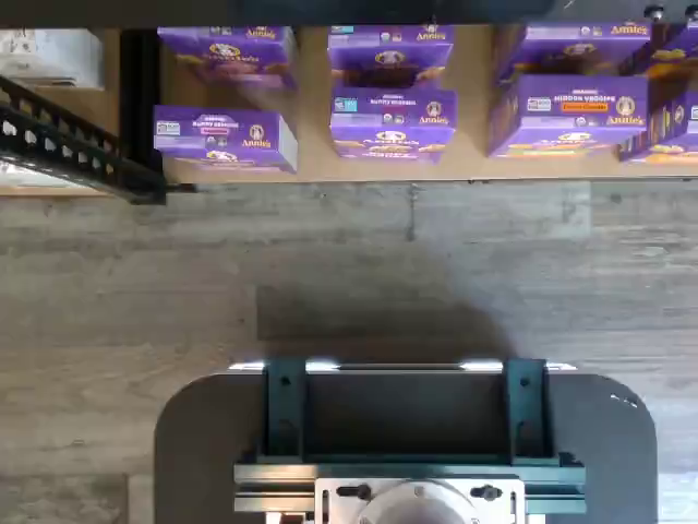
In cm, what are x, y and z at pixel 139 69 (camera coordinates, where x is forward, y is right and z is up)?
(91.9, -30.5, 28.4)

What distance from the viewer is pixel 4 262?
41.49 inches

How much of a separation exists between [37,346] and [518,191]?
0.796m

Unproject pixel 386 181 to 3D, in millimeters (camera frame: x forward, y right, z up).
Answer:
(984, 42, 138)

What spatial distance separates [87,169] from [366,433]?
436mm

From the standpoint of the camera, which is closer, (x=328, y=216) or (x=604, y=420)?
(x=604, y=420)

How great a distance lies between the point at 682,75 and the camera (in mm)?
900

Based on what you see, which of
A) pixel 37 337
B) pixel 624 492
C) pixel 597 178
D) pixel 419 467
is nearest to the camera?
pixel 419 467

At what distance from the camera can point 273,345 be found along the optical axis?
1.034 m

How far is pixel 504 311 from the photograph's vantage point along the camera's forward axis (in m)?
1.020

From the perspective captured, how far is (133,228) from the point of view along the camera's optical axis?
41.05 inches

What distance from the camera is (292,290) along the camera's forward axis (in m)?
1.032

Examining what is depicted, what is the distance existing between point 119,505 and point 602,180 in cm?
90.4

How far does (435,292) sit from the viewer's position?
1.024 m

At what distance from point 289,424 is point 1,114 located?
387 mm

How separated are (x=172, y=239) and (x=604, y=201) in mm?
674

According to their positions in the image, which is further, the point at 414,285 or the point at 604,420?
the point at 414,285

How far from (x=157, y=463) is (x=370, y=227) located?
48.8 centimetres

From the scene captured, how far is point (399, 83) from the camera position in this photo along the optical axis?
0.865 metres

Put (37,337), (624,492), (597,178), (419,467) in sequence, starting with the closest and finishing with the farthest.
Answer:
(419,467), (624,492), (597,178), (37,337)

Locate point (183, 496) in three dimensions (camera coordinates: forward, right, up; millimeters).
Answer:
(687, -181, -230)

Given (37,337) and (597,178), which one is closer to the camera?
(597,178)

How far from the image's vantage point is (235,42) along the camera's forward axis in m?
0.751
